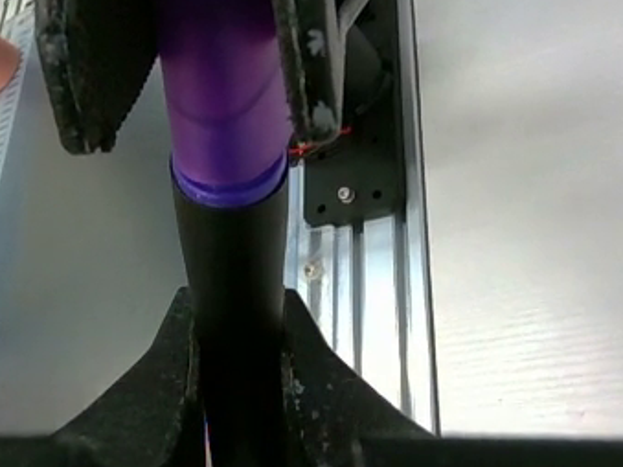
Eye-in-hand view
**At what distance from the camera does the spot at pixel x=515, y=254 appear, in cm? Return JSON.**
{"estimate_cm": 40.2}

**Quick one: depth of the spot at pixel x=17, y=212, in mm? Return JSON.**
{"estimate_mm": 690}

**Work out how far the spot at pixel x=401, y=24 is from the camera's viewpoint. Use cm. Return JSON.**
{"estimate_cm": 50.5}

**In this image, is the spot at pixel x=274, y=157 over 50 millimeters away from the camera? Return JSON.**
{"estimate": true}

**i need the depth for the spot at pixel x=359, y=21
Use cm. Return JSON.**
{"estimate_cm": 51.4}

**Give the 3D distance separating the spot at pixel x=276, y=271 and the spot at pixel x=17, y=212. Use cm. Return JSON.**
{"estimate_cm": 65.2}

